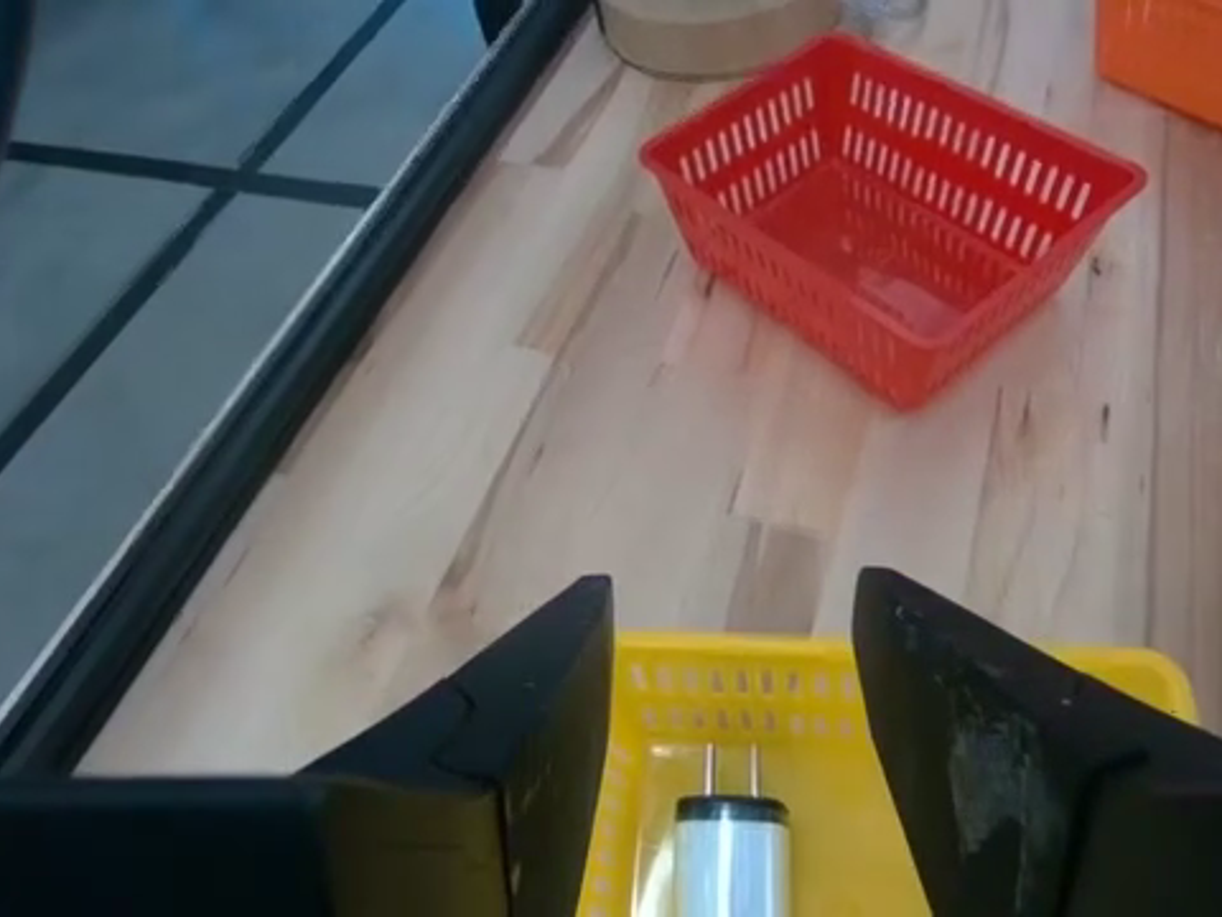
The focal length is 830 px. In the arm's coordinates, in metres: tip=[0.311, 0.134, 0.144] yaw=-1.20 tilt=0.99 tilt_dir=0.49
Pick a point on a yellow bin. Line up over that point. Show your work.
Yellow bin: at (828, 762)
Going straight down, the gripper lands at: (797, 836)
Offset right in the image ~ 0.010 m
Offset up in the image ~ 0.024 m
Image right, in the arm's axes = (cos(yaw), sin(yaw)) = (cos(-1.20), sin(-1.20)) = (0.362, -0.932)
Image up, in the arm's axes = (-sin(yaw), cos(yaw)) = (0.932, 0.362)
Move = offset right * image right + offset up * image up = 0.010 * (0.362, -0.932) + 0.024 * (0.932, 0.362) = (0.026, -0.001) m
Goal = tip + move = (0.311, 0.134) + (0.026, -0.001) = (0.337, 0.133) m
Distance to move = sqrt(0.026**2 + (-0.001)**2) = 0.026 m
Lined up already (within 0.02 m)? 0.026 >= 0.02, so no
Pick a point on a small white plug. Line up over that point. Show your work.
Small white plug: at (724, 854)
Going straight down, the gripper lands at: (797, 836)
Offset right in the image ~ -0.017 m
Offset up in the image ~ -0.006 m
Image right, in the arm's axes = (cos(yaw), sin(yaw)) = (cos(-1.20), sin(-1.20)) = (0.362, -0.932)
Image up, in the arm's axes = (-sin(yaw), cos(yaw)) = (0.932, 0.362)
Move = offset right * image right + offset up * image up = -0.017 * (0.362, -0.932) + (-0.006) * (0.932, 0.362) = (-0.012, 0.014) m
Goal = tip + move = (0.311, 0.134) + (-0.012, 0.014) = (0.299, 0.148) m
Distance to move = sqrt((-0.012)**2 + 0.014**2) = 0.018 m
Lined up already (within 0.02 m)? 0.018 < 0.02, so yes
